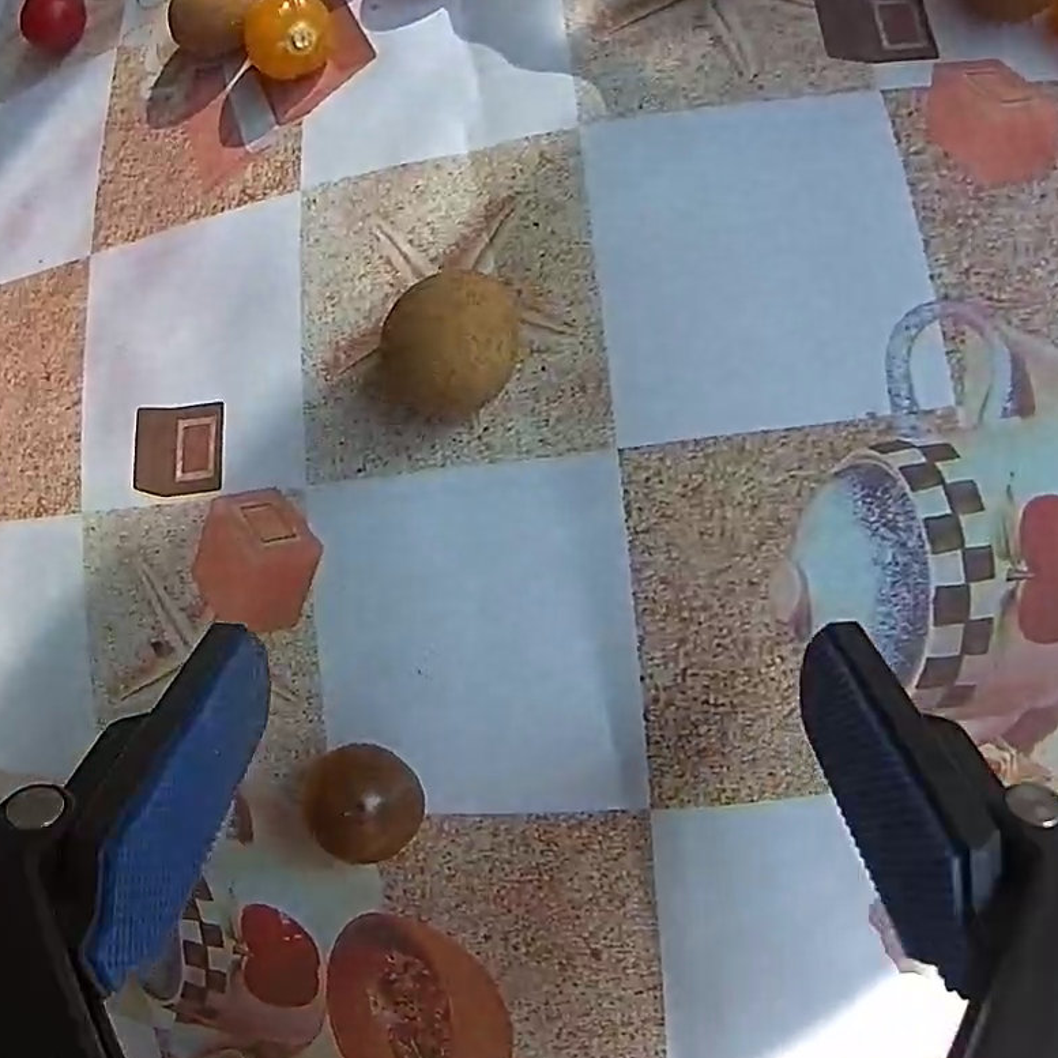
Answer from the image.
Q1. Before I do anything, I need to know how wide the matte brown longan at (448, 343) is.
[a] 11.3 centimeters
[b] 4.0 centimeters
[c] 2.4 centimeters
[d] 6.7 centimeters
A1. c

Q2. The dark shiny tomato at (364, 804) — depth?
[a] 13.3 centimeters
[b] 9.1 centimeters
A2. a

